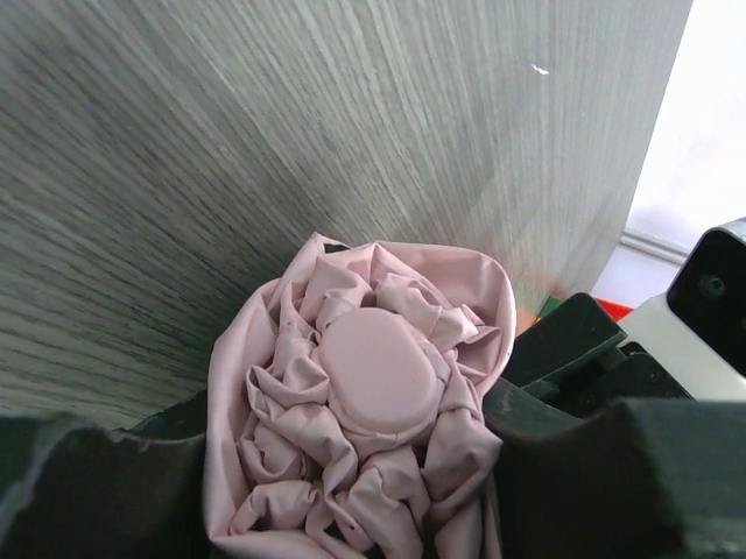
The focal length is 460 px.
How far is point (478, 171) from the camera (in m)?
0.218
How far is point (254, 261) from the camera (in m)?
0.125
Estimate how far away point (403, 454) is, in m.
0.078
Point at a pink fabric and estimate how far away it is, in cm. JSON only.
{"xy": [294, 471], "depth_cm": 7.8}
